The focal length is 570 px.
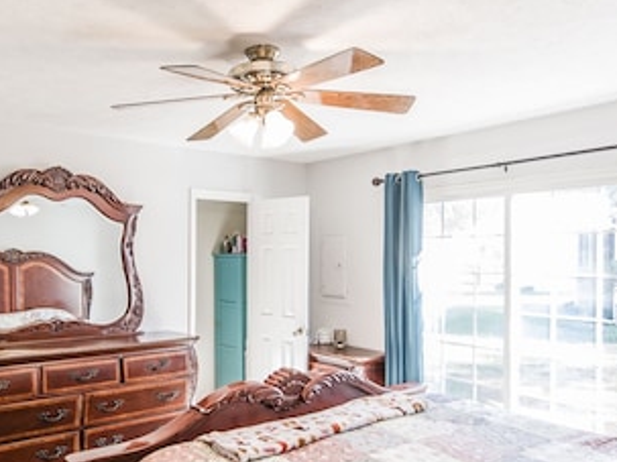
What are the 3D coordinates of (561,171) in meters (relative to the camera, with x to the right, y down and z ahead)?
(1.55, -0.36, 3.75)

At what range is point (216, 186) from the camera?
186 inches

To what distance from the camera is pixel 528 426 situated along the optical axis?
8.44ft

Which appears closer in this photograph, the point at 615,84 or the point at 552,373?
the point at 615,84

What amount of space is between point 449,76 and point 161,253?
8.22ft

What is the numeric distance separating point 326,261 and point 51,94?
2.82m

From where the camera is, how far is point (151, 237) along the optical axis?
4.30 metres

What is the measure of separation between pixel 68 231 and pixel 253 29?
228 centimetres

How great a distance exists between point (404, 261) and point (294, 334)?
1028 mm

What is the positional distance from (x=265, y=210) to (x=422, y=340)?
163cm

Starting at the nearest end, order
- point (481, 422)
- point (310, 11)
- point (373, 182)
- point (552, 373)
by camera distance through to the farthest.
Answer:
point (310, 11) < point (481, 422) < point (552, 373) < point (373, 182)

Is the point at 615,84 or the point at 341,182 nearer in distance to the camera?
the point at 615,84

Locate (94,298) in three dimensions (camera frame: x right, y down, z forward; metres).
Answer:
(-1.54, 0.49, 3.92)

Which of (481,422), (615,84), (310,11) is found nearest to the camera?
(310,11)

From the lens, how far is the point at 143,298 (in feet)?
13.8

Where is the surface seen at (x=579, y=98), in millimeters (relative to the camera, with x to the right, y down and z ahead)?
(1518, -740, 3448)

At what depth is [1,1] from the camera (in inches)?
76.8

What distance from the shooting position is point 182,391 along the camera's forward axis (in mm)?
3783

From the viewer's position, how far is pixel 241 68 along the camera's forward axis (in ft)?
7.40

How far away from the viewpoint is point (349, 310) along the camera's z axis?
16.3ft

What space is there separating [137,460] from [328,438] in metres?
0.77

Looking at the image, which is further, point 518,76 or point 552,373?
point 552,373

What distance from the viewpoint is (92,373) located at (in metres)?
3.35
